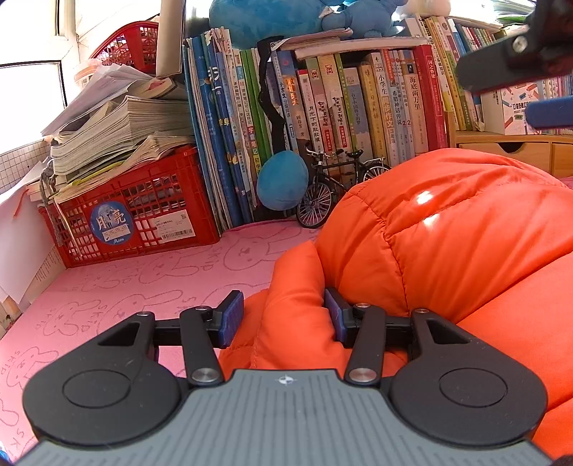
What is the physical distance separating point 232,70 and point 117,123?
15.9cm

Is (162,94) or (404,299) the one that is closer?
(404,299)

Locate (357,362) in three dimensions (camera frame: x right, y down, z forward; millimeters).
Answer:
(20, 35, 65)

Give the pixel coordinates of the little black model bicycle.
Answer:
(330, 185)

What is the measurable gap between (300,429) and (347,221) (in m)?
0.12

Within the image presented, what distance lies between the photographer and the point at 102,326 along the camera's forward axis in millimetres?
226

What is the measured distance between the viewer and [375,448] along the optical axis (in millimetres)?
36

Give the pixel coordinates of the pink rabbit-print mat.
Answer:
[143, 283]

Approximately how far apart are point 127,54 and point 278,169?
29.6cm

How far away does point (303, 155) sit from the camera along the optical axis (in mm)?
359

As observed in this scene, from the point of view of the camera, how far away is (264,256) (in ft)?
0.99

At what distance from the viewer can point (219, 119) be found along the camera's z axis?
324 mm

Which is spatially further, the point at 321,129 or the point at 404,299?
the point at 321,129

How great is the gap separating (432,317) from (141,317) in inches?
4.27

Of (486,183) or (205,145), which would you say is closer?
(486,183)

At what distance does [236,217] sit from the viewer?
377 millimetres

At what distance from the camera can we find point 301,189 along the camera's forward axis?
335 millimetres

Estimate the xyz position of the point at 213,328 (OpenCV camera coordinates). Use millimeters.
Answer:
(-28, 37, 95)

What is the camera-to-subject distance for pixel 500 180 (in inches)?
4.29
